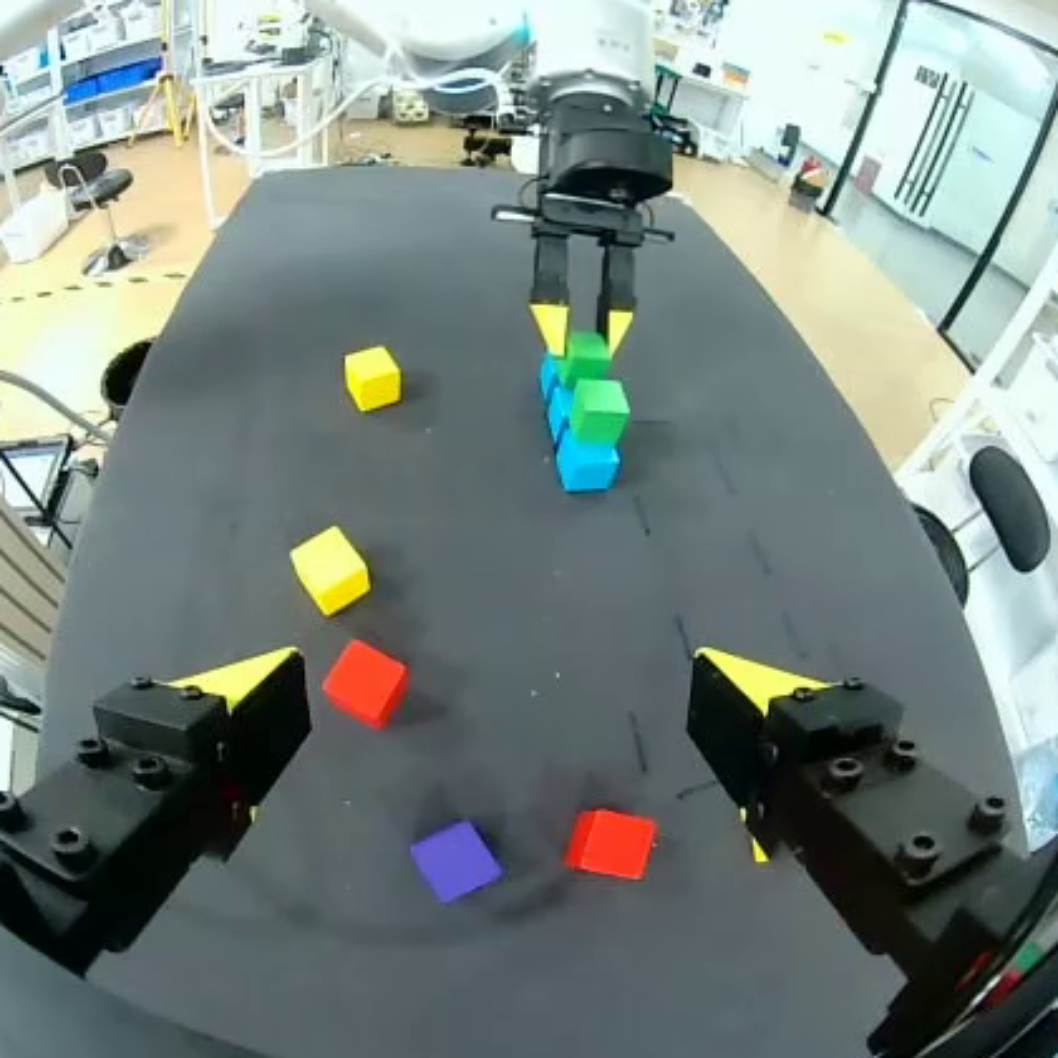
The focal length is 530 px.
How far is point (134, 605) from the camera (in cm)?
24.6
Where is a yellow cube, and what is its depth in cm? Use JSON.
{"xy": [331, 565], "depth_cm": 25.8}
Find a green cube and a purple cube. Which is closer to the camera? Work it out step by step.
Green cube: pixel (598, 414), depth ≈ 32.3 cm
Purple cube: pixel (454, 860), depth ≈ 17.8 cm
Comparison: 17.8 < 32.3
Answer: purple cube
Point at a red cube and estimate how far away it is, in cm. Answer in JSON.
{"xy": [364, 683], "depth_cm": 22.3}
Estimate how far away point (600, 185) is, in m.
0.303
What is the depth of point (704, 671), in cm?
9.9
